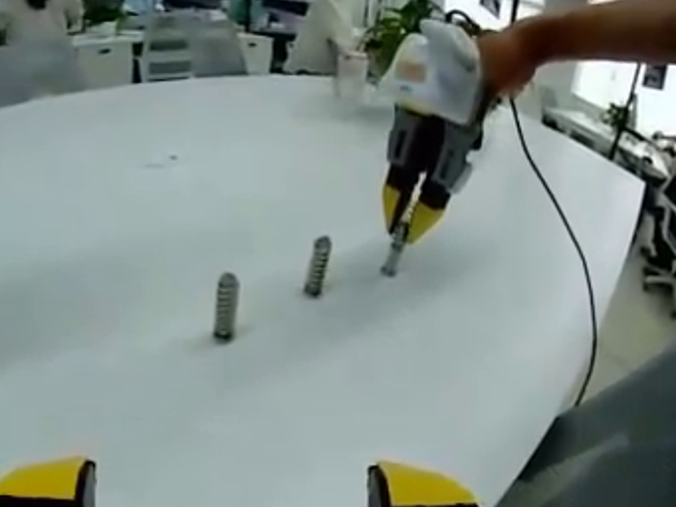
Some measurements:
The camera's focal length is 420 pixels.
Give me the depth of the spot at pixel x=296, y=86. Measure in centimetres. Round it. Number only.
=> 123
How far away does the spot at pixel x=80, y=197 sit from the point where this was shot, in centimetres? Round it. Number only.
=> 45
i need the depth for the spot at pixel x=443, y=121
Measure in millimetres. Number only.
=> 355
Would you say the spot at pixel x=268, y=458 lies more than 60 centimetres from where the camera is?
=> nope
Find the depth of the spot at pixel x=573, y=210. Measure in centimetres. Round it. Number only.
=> 79
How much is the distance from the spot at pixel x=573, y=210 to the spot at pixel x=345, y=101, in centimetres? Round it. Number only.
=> 67
